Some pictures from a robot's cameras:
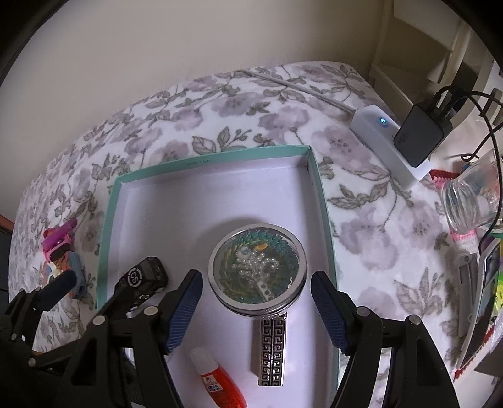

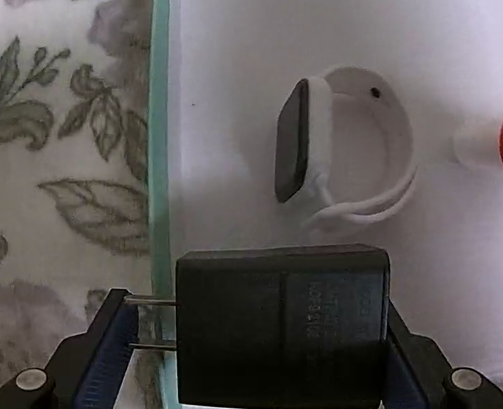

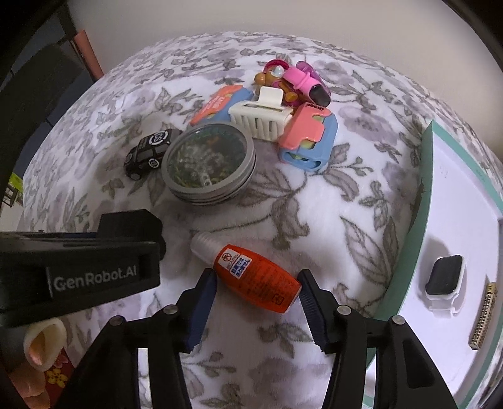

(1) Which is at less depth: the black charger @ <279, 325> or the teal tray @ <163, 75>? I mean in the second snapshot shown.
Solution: black charger
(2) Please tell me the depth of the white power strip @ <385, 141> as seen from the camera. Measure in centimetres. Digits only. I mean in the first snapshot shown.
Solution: 17
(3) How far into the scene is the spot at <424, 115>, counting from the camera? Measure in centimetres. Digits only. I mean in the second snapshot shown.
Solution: 15
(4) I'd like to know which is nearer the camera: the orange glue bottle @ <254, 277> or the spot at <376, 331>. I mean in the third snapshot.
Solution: spot at <376, 331>
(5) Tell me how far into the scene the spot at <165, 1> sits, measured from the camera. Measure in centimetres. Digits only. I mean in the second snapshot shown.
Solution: 14
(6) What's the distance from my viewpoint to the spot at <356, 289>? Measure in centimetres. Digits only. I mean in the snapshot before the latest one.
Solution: 9
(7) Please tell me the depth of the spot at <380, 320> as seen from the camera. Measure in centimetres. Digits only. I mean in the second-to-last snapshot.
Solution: 9
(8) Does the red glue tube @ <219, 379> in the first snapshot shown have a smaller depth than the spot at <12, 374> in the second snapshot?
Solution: yes
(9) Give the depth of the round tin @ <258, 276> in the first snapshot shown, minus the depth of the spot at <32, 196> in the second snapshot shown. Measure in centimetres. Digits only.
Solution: -4
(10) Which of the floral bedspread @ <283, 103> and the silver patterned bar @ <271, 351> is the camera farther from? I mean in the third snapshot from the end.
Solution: floral bedspread
